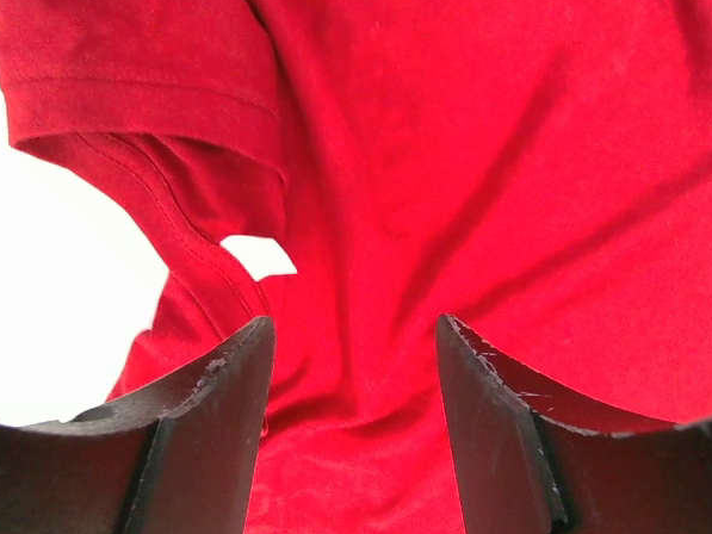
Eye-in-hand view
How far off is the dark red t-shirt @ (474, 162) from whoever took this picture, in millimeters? 206 mm
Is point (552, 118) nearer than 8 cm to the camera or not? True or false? false
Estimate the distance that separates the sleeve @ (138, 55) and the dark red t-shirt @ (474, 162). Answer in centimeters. 14.2 cm
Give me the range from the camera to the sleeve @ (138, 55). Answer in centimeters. 16.5 cm
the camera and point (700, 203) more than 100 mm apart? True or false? true
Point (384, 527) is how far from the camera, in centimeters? 26.5 cm
